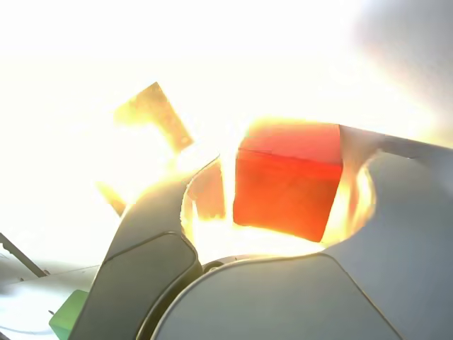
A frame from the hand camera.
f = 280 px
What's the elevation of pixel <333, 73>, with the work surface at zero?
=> 0.0 cm
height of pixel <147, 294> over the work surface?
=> 10.2 cm
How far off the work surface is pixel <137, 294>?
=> 10.2 cm
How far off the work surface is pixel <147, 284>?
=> 9.9 cm
